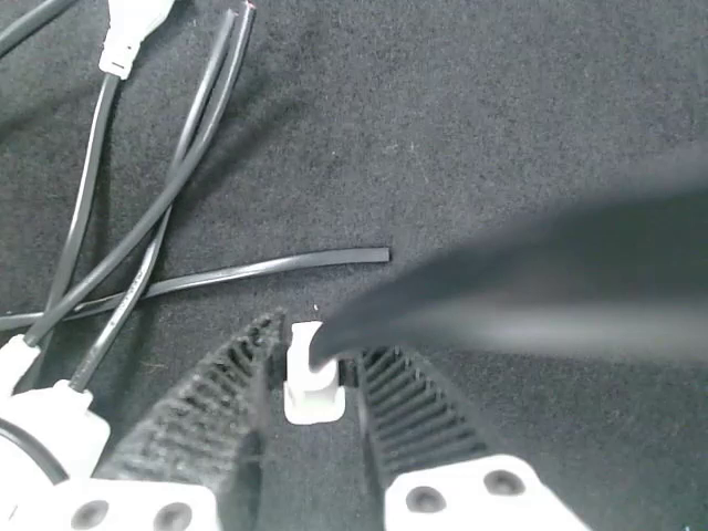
Q: For this image, is the camera closer to the spot at pixel x=578, y=352 or not, when compared with the small white plug @ x=312, y=387?
A: no
Q: Find the distance between the spot at pixel x=480, y=433 and the small white plug @ x=312, y=387.
A: 0.042 m
Q: Give the 3D distance separating the spot at pixel x=389, y=96 and the spot at pixel x=66, y=462.
A: 0.149 m
Q: Could you figure out which of the spot at pixel x=287, y=61 and the spot at pixel x=480, y=433 is farther away?
A: the spot at pixel x=287, y=61
